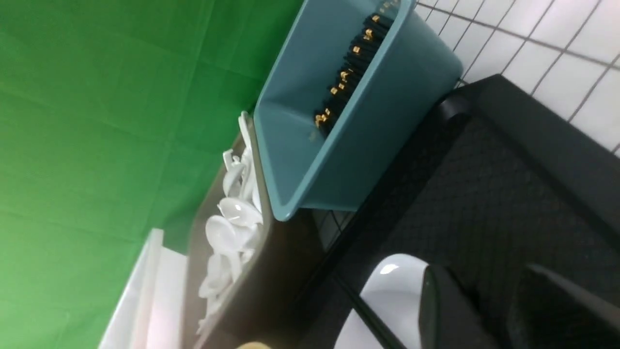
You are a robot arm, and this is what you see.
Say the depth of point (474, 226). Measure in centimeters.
about 31.0cm
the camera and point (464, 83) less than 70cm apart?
yep
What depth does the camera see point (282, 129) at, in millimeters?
about 595mm
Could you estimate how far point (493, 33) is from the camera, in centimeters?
about 37.1cm
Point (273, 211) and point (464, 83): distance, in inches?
about 8.2in
